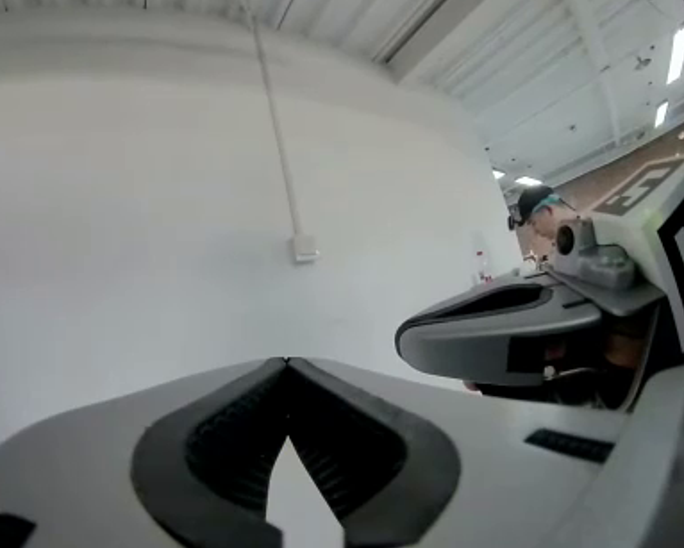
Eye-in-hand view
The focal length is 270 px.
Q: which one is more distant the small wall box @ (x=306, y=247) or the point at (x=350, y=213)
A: the point at (x=350, y=213)
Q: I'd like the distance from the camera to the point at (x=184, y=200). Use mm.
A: roughly 701mm
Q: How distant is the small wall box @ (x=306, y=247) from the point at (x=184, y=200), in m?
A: roughly 0.42m
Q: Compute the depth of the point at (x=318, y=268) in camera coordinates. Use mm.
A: roughly 923mm
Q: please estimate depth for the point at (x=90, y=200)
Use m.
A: roughly 0.54m
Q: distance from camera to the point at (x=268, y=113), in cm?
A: roughly 90cm
